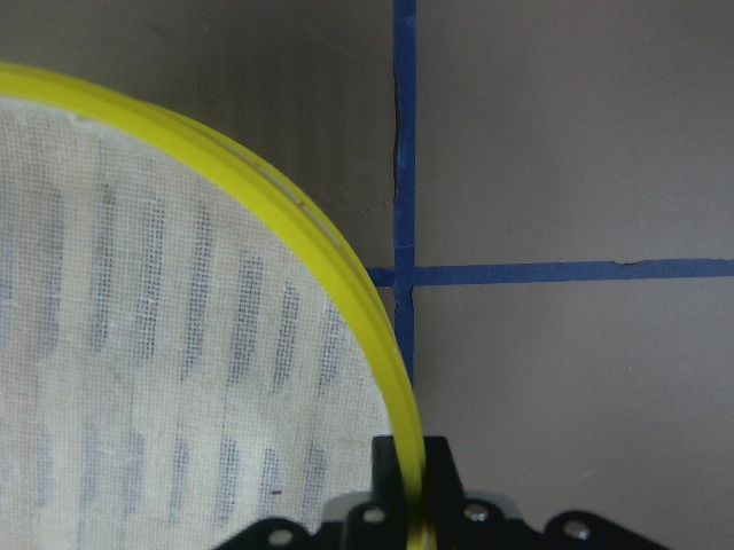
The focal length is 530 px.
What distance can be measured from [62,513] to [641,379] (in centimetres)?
27.1

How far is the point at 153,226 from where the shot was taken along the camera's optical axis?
0.149 m

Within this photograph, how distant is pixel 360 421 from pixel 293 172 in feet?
0.431

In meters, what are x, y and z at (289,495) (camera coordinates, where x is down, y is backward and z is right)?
(0.071, -0.168, -0.027)

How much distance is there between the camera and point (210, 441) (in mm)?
165

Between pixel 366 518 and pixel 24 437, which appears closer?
pixel 366 518

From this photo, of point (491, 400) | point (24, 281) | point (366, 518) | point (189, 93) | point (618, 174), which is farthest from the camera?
point (491, 400)

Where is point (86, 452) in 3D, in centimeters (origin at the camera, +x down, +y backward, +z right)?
(5.6, -16.5, -9.0)

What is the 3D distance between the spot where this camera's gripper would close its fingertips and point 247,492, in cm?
5.3

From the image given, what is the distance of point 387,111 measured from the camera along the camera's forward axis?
0.801 ft

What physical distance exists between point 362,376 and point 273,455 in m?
0.040

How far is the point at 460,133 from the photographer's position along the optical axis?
0.816 ft

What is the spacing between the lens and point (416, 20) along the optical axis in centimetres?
23.5

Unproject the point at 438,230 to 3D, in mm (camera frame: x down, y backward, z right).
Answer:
(-20, -260, 32)

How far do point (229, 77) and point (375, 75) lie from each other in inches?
2.56

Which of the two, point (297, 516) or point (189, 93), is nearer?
point (297, 516)

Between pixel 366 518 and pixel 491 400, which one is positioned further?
pixel 491 400

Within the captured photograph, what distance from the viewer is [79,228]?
0.492 feet

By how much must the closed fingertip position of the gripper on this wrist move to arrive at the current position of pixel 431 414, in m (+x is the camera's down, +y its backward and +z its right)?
(0.017, -0.126, 0.020)

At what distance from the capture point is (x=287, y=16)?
23.1 cm

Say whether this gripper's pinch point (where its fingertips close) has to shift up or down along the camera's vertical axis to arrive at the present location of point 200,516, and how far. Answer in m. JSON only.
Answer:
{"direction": "down", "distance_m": 0.019}

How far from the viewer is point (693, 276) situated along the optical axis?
0.272 m

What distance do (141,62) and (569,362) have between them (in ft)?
0.832

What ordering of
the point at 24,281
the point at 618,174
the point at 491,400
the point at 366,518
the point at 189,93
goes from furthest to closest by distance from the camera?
the point at 491,400, the point at 618,174, the point at 189,93, the point at 24,281, the point at 366,518

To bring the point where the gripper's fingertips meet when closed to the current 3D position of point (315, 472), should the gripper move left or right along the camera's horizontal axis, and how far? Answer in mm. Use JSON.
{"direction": "left", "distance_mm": 29}

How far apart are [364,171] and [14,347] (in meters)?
0.156

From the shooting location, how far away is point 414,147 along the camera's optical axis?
0.249 meters
